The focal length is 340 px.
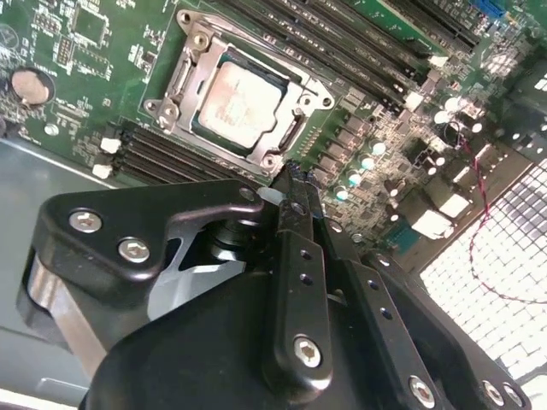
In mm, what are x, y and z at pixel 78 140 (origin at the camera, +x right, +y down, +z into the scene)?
(-128, -42, 223)

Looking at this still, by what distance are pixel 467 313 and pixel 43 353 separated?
8.46 inches

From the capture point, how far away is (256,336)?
6.9 cm

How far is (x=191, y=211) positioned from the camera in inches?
3.53

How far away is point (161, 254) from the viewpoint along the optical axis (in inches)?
2.84

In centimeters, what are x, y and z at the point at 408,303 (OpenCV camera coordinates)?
(4.1, 3.0, 10.0)

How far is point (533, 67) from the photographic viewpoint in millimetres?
199

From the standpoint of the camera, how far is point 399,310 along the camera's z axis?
0.101 meters

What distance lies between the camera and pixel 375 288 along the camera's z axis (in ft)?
0.303

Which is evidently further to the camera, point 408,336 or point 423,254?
point 423,254

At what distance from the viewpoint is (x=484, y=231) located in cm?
20.7

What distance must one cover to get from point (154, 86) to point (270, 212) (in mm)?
135

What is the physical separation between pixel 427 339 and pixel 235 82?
0.162 m

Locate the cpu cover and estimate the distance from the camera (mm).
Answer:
(309, 89), 204 mm

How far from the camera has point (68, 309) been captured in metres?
0.066

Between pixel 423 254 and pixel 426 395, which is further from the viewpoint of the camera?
pixel 423 254

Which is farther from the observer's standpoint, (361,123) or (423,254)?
(423,254)

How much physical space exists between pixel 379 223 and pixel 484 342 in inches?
4.18
